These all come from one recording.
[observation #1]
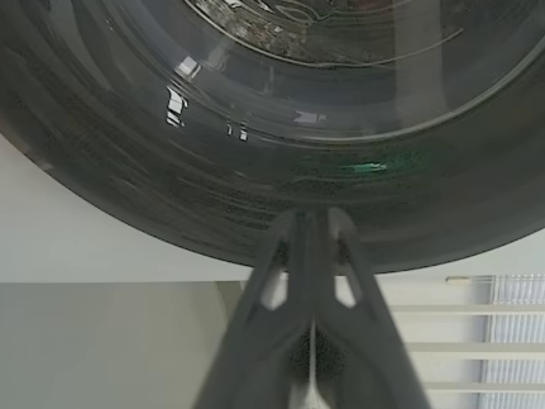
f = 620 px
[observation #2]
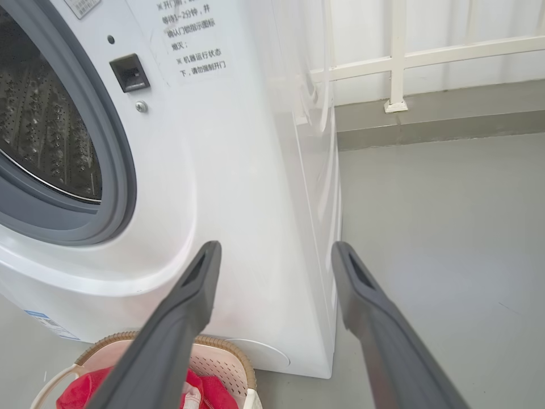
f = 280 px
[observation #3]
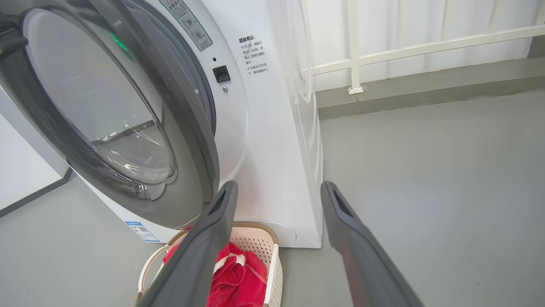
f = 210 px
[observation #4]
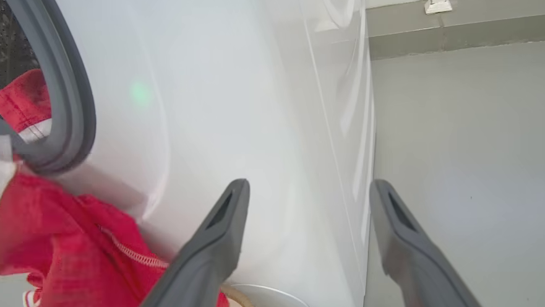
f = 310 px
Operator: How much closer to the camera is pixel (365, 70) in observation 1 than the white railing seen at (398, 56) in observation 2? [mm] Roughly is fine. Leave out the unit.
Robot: 534
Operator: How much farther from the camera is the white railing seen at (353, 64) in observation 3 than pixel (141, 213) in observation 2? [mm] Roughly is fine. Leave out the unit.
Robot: 801
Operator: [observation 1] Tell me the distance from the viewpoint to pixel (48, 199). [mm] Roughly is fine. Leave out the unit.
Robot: 480
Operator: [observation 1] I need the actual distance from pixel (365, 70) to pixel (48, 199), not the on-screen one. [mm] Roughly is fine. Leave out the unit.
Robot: 258
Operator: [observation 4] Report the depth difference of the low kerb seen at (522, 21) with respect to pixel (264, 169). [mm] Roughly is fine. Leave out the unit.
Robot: 565
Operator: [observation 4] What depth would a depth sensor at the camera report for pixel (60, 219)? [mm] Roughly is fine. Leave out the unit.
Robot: 276
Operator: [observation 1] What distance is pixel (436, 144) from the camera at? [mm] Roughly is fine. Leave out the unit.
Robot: 423
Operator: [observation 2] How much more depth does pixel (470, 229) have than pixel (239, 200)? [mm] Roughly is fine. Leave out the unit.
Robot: 409
